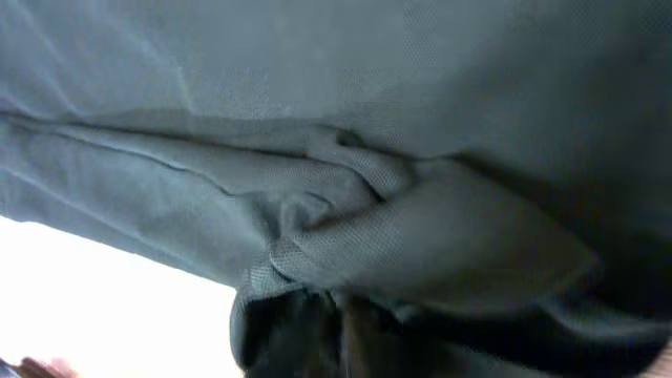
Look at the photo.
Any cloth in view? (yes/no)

Yes

